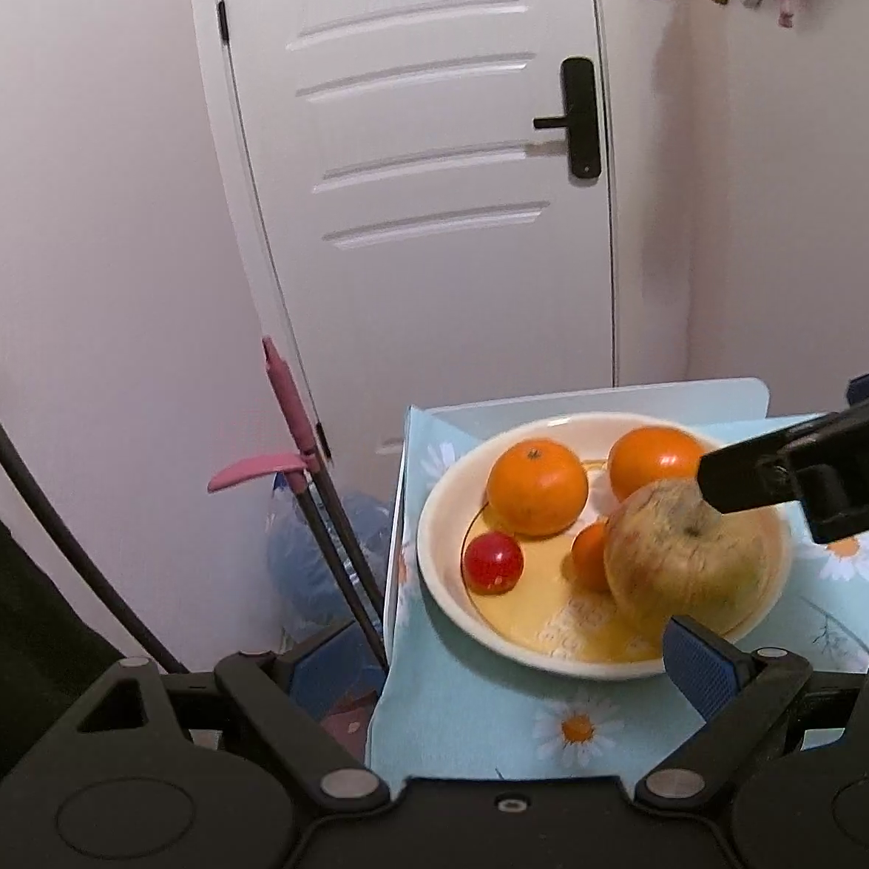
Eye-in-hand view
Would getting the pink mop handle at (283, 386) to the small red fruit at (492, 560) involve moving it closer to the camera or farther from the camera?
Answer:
closer
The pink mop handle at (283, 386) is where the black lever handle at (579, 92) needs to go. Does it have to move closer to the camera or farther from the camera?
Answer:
closer
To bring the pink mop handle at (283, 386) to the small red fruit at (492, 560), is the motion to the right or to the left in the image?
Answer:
right
